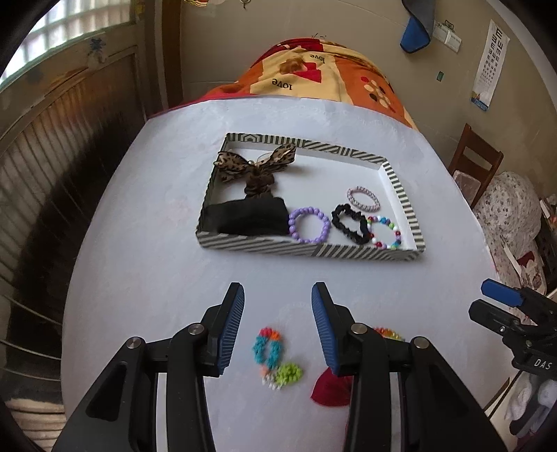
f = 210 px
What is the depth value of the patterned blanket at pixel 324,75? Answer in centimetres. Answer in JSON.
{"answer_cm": 45.4}
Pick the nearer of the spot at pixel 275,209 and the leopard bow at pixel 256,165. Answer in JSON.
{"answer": "spot at pixel 275,209"}
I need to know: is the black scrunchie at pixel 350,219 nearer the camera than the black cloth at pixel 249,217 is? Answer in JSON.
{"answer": false}
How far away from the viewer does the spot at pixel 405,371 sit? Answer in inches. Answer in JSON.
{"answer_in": 2.2}
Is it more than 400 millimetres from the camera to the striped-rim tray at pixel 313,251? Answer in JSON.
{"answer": false}
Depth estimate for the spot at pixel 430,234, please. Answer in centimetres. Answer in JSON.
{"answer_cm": 34.1}
